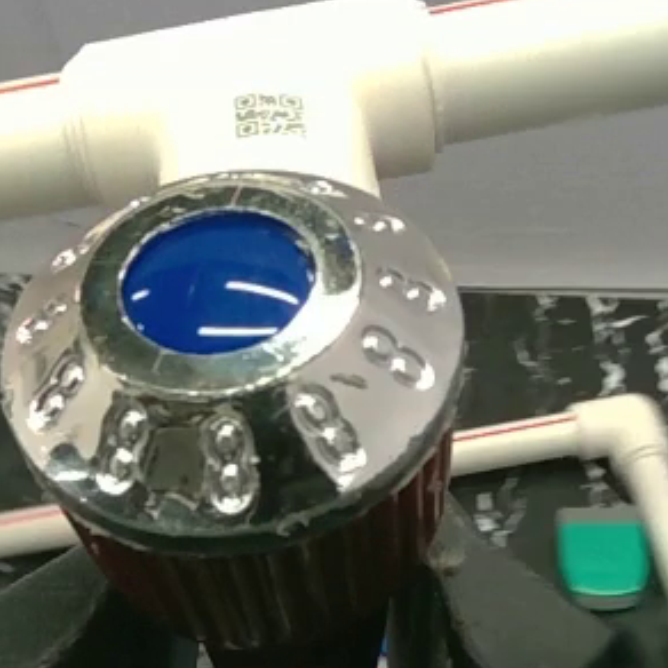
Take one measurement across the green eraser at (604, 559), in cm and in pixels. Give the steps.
Actual size ≈ 4.5 cm
Opposite edges: (559, 559), (648, 559)
Apparent size = 648 - 559 = 89 px
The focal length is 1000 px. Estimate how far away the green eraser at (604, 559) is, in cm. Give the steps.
Distance from the camera = focal length * actual size / apparent size = 1000 * 4.5 / 89 = 50.6 cm
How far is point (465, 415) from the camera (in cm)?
62.0
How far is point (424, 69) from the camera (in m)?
0.168
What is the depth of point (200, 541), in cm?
7.5
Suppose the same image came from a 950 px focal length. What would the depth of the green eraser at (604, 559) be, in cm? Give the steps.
Distance from the camera = focal length * actual size / apparent size = 950 * 4.5 / 89 = 48.0 cm
